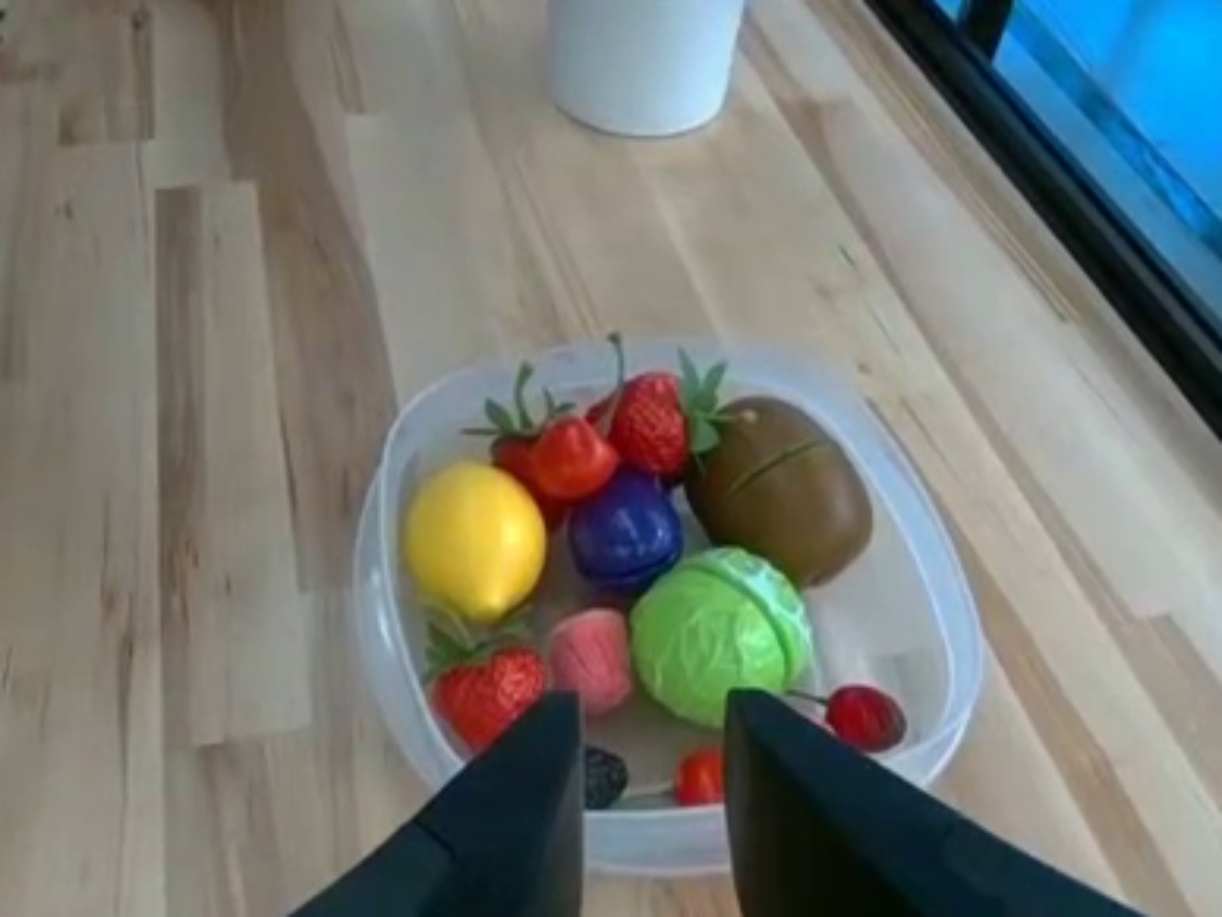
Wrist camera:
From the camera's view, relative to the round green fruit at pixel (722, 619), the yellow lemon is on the left.
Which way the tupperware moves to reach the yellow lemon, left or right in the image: left.
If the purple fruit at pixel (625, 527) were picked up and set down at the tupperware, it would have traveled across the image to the right.
